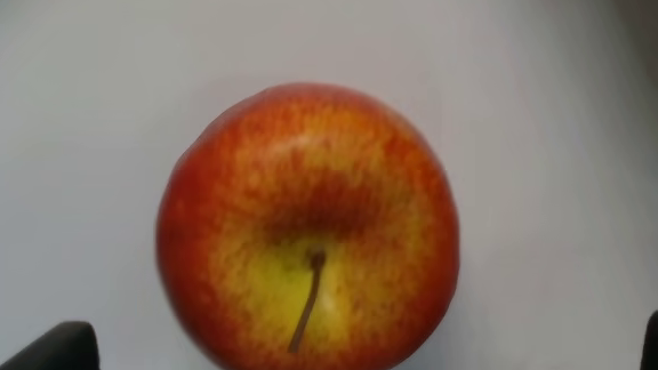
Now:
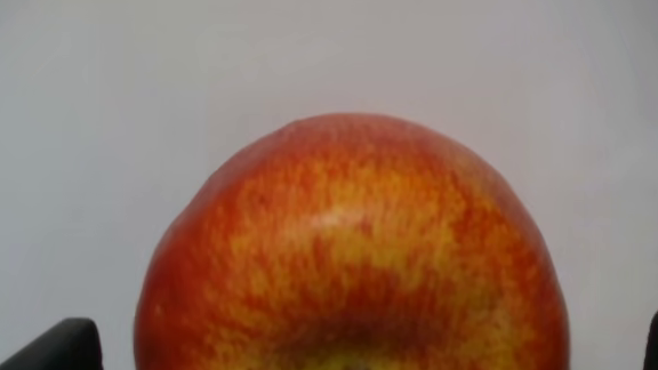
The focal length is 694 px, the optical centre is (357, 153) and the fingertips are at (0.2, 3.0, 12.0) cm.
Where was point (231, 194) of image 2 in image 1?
[234, 125]
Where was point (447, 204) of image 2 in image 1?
[380, 133]
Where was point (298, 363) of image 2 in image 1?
[277, 241]
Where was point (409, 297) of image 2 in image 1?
[354, 191]
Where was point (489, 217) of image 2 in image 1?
[407, 144]
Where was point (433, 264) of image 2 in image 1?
[370, 169]
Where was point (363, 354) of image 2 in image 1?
[321, 237]
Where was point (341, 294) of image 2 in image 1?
[309, 188]
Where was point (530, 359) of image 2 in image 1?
[432, 237]
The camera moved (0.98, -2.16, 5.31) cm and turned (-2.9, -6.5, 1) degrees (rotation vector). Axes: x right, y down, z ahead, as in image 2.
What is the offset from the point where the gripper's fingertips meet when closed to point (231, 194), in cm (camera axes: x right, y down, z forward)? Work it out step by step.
Same point in image 1: (234, 125)
Lens distortion: small
Corrected for the turn = (234, 125) rotated by (2.9, 6.5, -1) degrees = (313, 92)
Disparity in y = 92 - 194 = -102 px
Pixels from centre = 92 - 153 = -61 px
Depth = (focal length * move down - pixels from centre * move ahead) / disparity = (694 * (-2.16) - (-61) * 5.31) / (-102) = (-1499.04 - (-323.91)) / (-102) = -1175.13 / (-102) = 11.5 cm
Right of the camera = (x - centre x) * depth / focal length = (231 - 357) * 11.5 / 694 = -2.1 cm
Down from the camera = (y - centre y) * depth / focal length = (194 - 153) * 11.5 / 694 = 0.7 cm
Offset = (right, down, depth) - fingertips = (-2.1, 0.7, 11.5) - (0.2, 3.0, 12.0) = (-2.3, -2.3, -0.5) cm
Between the fingers? no
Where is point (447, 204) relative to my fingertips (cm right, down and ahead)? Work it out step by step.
Same point in image 1: (380, 133)
Lens distortion: small
Corrected for the turn = (380, 133) rotated by (2.9, 6.5, -1) degrees = (459, 96)
Disparity in y = 96 - 204 = -108 px
Pixels from centre = 96 - 153 = -57 px
Depth = (focal length * move down - pixels from centre * move ahead) / disparity = (694 * (-2.16) - (-57) * 5.31) / (-108) = (-1499.04 - (-302.67)) / (-108) = -1196.37 / (-108) = 11.1 cm
Right of the camera = (x - centre x) * depth / focal length = (447 - 357) * 11.1 / 694 = 1.4 cm
Down from the camera = (y - centre y) * depth / focal length = (204 - 153) * 11.1 / 694 = 0.8 cm
Offset = (right, down, depth) - fingertips = (1.4, 0.8, 11.1) - (0.2, 3.0, 12.0) = (1.2, -2.2, -0.9) cm
Between the fingers? no
